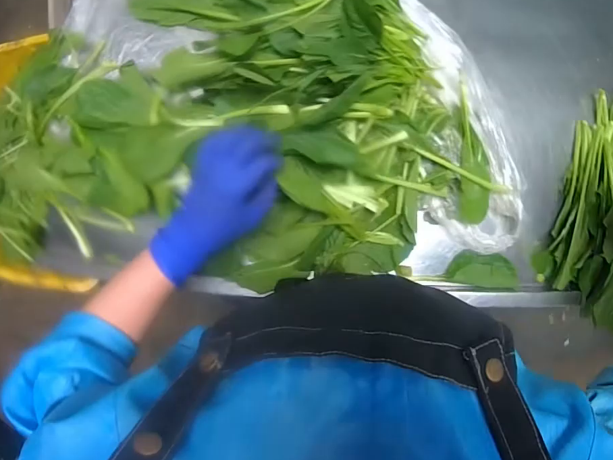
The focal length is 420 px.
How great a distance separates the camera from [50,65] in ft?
1.562

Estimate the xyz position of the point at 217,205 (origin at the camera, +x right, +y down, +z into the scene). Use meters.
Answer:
(-0.081, -0.022, 0.370)

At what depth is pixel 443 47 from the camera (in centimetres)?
51.2

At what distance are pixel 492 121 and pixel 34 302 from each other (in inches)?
62.67

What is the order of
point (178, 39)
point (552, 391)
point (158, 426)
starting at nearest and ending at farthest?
point (158, 426), point (552, 391), point (178, 39)

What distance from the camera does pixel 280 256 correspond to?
1.686 feet

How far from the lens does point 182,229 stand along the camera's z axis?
37.4 centimetres

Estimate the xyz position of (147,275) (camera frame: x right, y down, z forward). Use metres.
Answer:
(-0.149, 0.045, 0.374)

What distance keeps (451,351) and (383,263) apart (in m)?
0.289

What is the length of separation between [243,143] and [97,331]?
0.217m

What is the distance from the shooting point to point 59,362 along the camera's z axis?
0.946ft

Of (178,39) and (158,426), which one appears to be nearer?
(158,426)

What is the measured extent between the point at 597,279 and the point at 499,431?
0.378m

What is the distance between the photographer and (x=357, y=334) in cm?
26.0

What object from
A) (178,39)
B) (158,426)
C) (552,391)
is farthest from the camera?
(178,39)

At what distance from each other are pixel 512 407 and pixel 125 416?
227 millimetres

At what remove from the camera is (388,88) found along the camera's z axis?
0.484m

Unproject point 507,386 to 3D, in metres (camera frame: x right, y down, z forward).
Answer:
(0.131, 0.098, 0.229)

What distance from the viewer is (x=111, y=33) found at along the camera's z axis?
529 mm

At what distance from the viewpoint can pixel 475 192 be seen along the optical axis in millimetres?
497

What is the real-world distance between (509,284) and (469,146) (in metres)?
0.196
